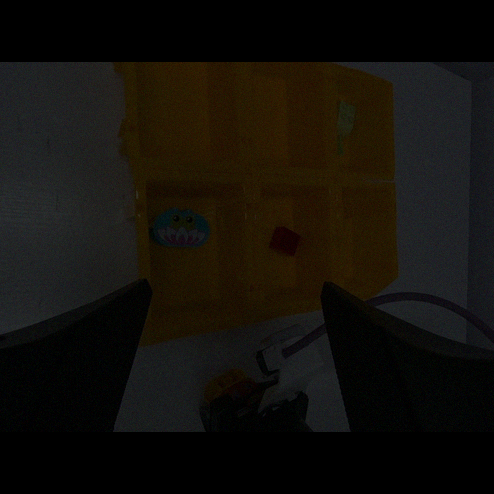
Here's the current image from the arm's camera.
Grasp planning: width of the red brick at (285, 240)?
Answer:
approx. 4 centimeters
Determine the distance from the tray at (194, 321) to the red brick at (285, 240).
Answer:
approx. 16 centimeters
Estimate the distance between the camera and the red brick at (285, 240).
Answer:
approx. 41 centimeters
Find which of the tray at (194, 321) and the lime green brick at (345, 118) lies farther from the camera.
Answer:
the lime green brick
